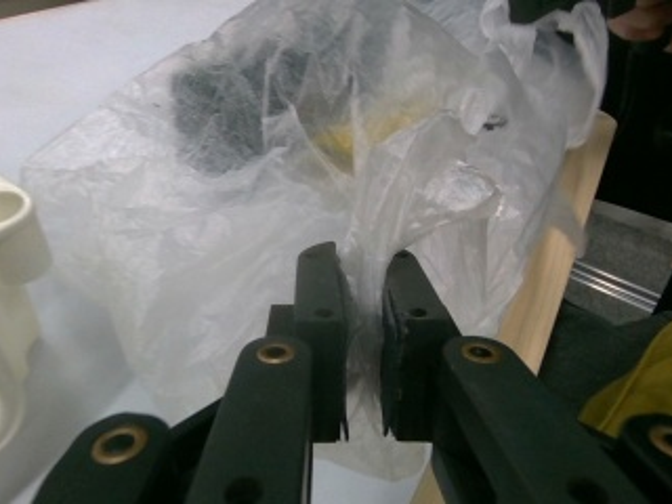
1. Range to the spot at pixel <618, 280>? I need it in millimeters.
Around 1230 mm.
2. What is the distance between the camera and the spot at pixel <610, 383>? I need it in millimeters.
301 mm or so.
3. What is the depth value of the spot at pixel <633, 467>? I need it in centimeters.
It's roughly 5.6 cm from the lens.
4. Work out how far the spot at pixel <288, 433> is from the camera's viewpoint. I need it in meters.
It's about 0.055 m away.
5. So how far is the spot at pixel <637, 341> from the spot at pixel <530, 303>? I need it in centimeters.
~13.0 cm
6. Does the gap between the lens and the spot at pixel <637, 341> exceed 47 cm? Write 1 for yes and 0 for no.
0
